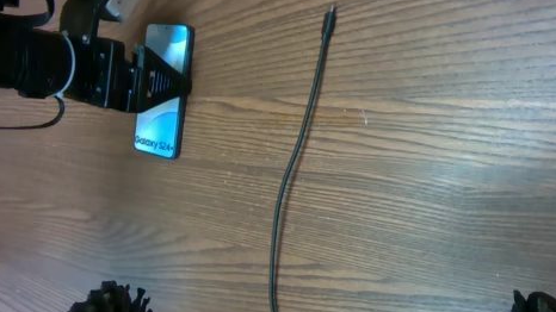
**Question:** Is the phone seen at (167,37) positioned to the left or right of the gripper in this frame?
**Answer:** left

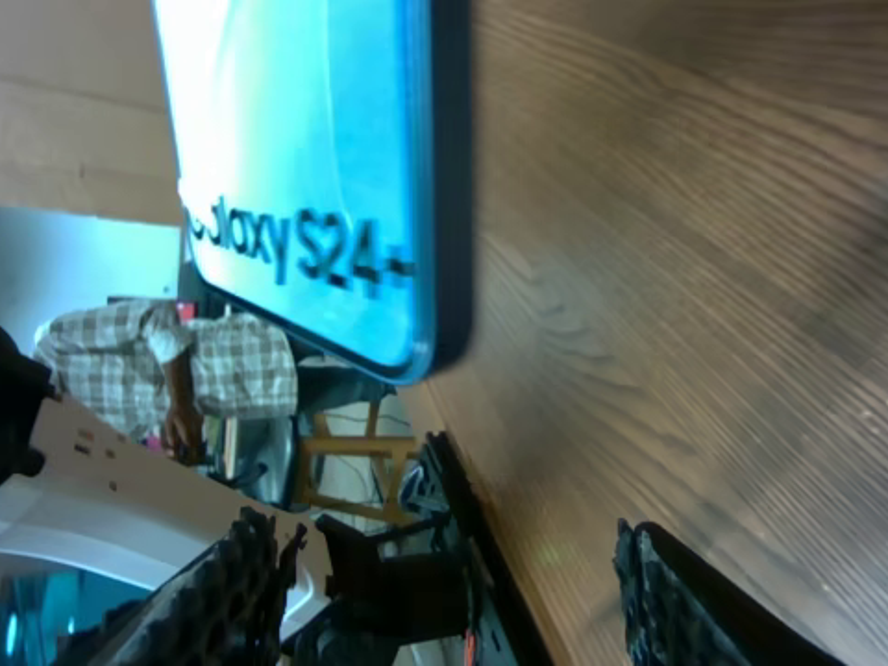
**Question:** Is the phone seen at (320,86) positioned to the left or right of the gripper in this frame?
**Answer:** left

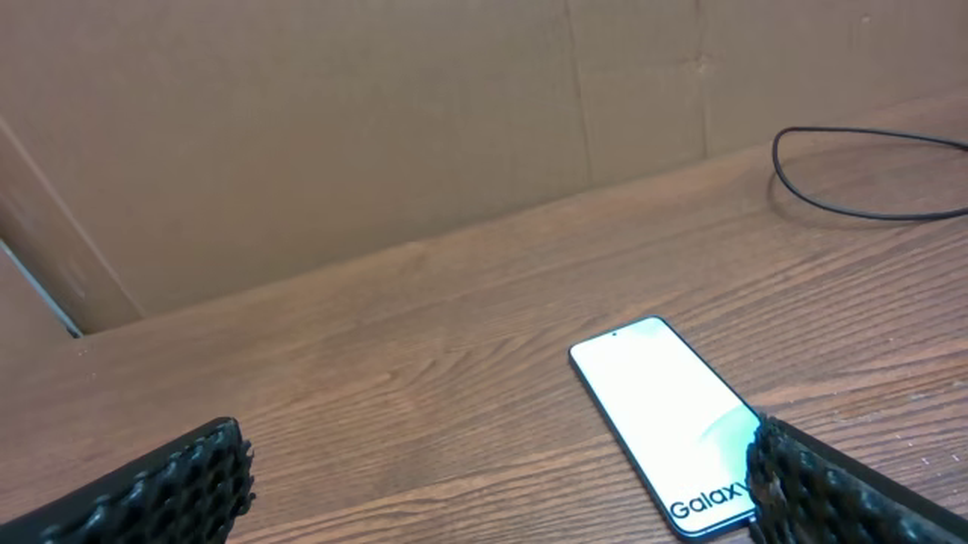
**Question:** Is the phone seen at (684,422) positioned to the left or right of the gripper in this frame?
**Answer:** right

